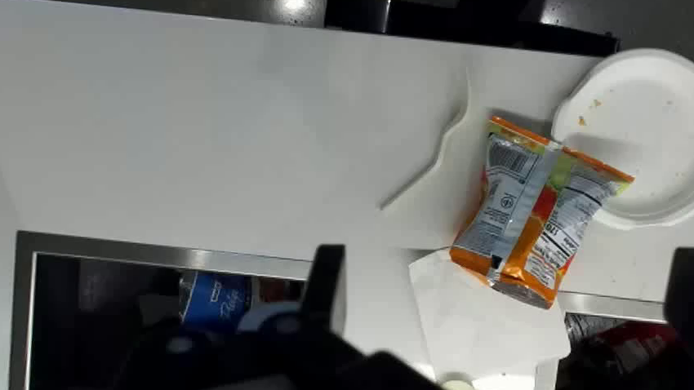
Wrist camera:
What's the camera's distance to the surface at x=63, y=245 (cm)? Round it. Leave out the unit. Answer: 56
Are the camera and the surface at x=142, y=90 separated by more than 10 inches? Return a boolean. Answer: True
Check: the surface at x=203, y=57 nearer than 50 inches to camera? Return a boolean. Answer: True
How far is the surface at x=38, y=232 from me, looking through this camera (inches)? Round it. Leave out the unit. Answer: 22
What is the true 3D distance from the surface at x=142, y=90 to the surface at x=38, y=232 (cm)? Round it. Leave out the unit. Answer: 16
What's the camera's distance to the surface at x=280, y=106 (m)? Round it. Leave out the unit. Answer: 0.53
